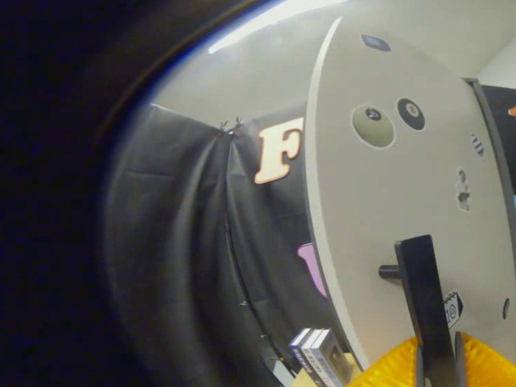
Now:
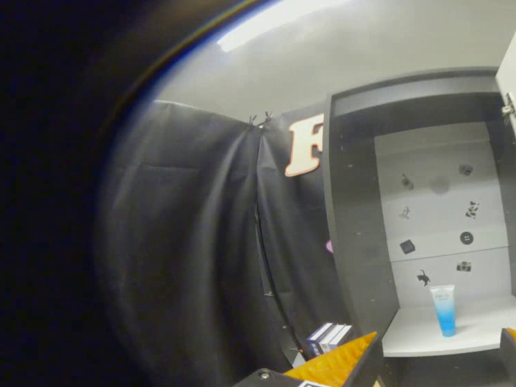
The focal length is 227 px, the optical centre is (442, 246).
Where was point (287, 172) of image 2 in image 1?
[257, 179]
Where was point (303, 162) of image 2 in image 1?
[274, 169]
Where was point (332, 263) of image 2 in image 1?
[305, 269]
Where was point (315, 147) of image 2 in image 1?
[285, 153]
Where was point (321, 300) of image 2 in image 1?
[295, 307]
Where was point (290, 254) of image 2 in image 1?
[262, 262]
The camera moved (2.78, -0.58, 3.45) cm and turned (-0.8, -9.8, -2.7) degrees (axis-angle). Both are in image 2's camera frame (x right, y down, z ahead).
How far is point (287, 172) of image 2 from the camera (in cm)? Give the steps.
Same point in image 1: (257, 179)
Lens distortion: too large to triangulate
Estimated depth ≈ 72.8 cm
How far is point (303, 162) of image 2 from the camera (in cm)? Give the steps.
Same point in image 1: (274, 169)
Lens distortion: too large to triangulate
Estimated depth ≈ 72.6 cm
